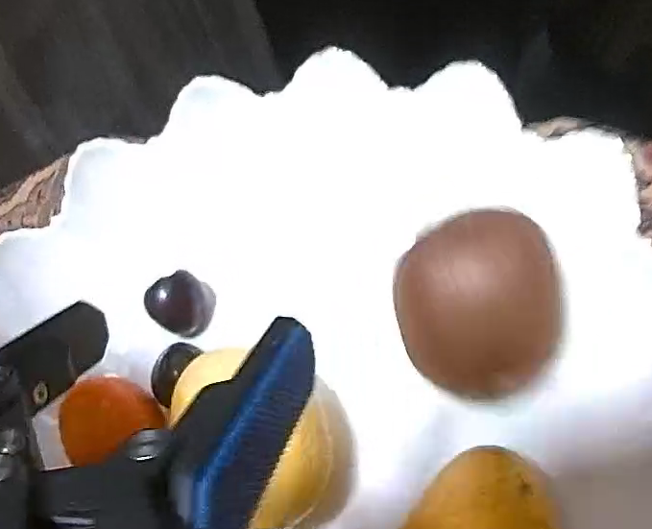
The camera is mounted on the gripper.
I want to know how far the surface at [625, 161] is from the camera. Answer in centimetres. Answer in a sentence.
=> The camera's distance to the surface at [625, 161] comes out to 16.7 centimetres.
Camera-to-surface at [126, 281] range in centimetres? Answer in a sentence.
=> Along the camera's viewing axis, the surface at [126, 281] is 26.3 centimetres out.
For this image, determine the depth of the surface at [442, 12]. Answer in centimetres. Answer in a sentence.
=> In camera coordinates, the surface at [442, 12] has a depth of 35.6 centimetres.
